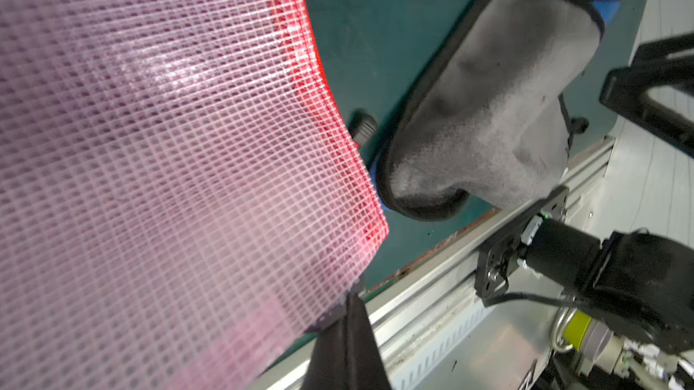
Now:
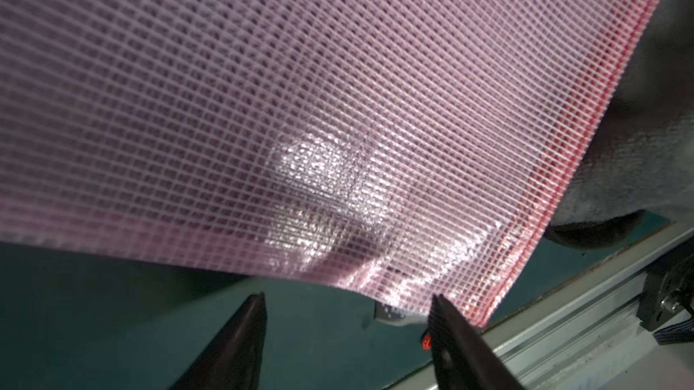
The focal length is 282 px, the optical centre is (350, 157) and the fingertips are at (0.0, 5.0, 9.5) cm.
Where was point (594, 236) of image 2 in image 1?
[429, 213]
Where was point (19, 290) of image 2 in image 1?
out of view
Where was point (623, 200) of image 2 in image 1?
[442, 175]
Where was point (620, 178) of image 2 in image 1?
[439, 157]
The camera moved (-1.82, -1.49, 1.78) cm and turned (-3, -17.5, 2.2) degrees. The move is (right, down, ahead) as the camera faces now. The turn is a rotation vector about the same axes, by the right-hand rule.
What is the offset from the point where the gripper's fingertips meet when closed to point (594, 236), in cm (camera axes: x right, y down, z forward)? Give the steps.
Same point in image 1: (429, 213)
Lens distortion: small
Without the rotation = (429, 213) rotated by (3, 17.5, -2.2) degrees = (535, 200)
Parallax in x = 535 − 594 = -59 px
Pixels from centre = 535 − 350 = 185 px
Depth = (focal length × move right − pixels from centre × move ahead) ÷ parallax = (282 × (-1.82) − 185 × 1.78) ÷ (-59) = (-513.24 − 329.3) ÷ (-59) = -842.54 ÷ (-59) = 14.3 cm
Right of the camera ≈ 12.4 cm
Down from the camera ≈ 3.8 cm
Offset = (right, down, depth) − fingertips = (12.4, 3.8, 14.3) − (0.0, 5.0, 9.5) = (12.4, -1.2, 4.8) cm
Between the fingers? no
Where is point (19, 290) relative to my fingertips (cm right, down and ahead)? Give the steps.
Same point in image 1: out of view, so can't triangulate
Depth by eye ≈ 8.1 cm
Right of the camera ≈ -9.6 cm
Down from the camera ≈ 3.6 cm
Offset = (right, down, depth) − fingertips = (-9.6, 3.6, 8.1) − (0.0, 5.0, 9.5) = (-9.6, -1.4, -1.4) cm
Between the fingers? no
